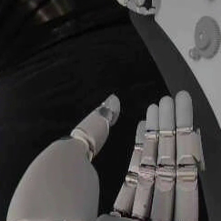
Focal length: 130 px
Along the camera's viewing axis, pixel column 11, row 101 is 0.987 m out.
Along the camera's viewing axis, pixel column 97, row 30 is 1.387 m out.
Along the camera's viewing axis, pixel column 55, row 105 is 0.862 m out.
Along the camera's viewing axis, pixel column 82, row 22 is 1.369 m out.
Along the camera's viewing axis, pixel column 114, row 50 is 1.124 m out.
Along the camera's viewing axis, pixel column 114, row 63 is 1.014 m out.
